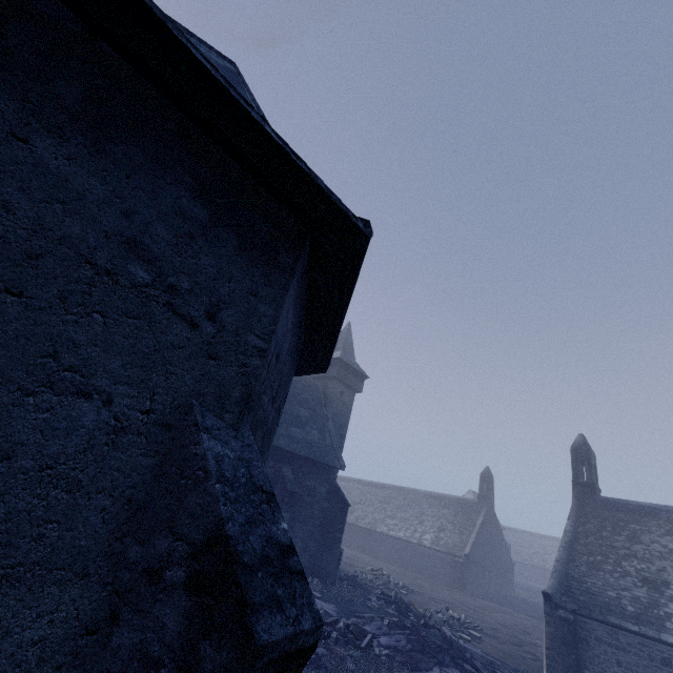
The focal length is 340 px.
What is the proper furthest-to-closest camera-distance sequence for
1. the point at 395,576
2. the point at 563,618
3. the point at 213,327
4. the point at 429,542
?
1. the point at 429,542
2. the point at 395,576
3. the point at 563,618
4. the point at 213,327

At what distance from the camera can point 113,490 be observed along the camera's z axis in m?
2.14

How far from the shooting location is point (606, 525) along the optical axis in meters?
20.1

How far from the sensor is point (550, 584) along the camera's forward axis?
17.4 meters

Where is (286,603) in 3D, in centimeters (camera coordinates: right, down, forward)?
(-29, 155, 196)

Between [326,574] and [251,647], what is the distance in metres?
23.0

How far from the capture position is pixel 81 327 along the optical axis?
215 centimetres

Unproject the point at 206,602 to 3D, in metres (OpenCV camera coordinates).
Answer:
(-0.69, 1.42, 1.80)

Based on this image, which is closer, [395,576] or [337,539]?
[337,539]

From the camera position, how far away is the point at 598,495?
22234 mm

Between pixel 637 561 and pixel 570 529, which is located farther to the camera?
pixel 570 529

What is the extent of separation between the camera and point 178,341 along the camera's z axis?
2574 millimetres

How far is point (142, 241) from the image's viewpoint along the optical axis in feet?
8.20

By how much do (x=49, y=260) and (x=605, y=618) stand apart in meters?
23.5

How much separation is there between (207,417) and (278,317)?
116cm

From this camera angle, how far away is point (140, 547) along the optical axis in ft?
6.96

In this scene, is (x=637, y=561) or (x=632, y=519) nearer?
(x=637, y=561)

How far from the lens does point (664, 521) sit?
19328 millimetres

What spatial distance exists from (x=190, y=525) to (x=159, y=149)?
2775 mm

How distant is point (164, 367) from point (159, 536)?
1.10m

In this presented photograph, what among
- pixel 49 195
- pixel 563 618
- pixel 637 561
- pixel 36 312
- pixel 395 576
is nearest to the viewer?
pixel 36 312

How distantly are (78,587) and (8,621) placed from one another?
29 centimetres

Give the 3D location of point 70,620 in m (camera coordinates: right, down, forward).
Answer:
(-1.51, 1.62, 1.91)
